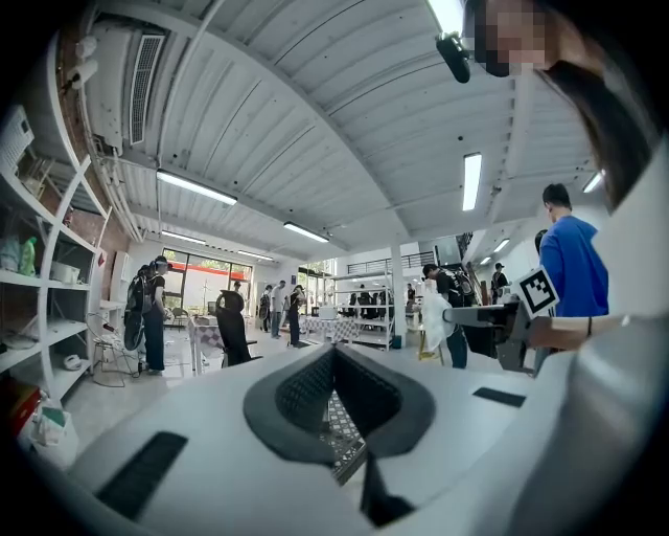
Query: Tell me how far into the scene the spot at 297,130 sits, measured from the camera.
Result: 1.43 m
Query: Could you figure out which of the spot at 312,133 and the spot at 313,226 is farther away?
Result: The spot at 313,226
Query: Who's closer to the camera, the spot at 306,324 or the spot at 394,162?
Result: The spot at 394,162
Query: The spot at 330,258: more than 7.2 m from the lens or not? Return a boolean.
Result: False
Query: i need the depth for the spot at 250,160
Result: 1.78 m
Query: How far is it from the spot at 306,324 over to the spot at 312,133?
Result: 3.17 m
